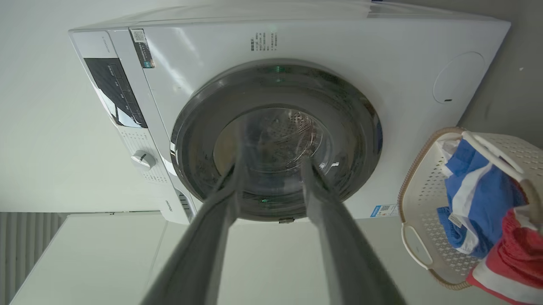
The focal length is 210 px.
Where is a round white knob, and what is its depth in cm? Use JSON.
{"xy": [142, 158], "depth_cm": 51.6}
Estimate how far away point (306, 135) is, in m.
0.540
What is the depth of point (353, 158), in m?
0.496
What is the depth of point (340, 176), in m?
0.545
